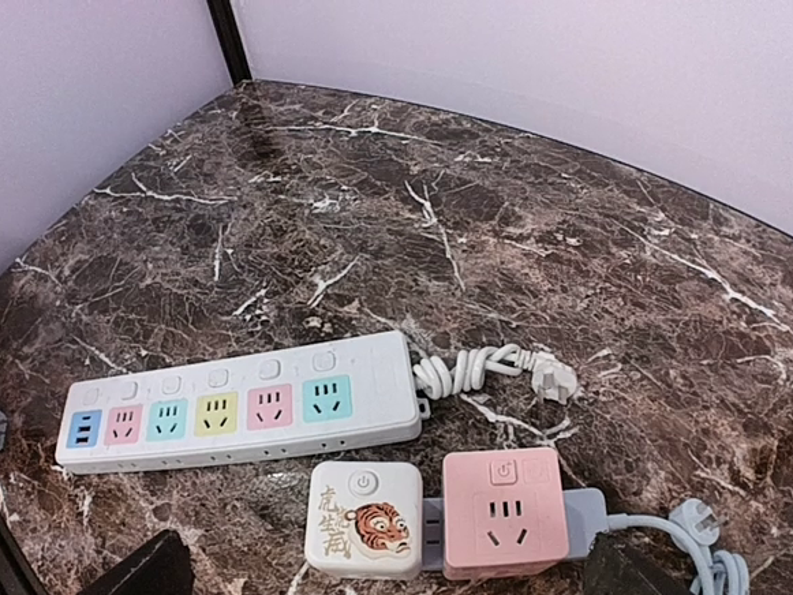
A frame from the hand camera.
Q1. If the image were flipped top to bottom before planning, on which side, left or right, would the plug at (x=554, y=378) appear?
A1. right

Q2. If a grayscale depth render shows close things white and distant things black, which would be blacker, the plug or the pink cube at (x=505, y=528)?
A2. the plug

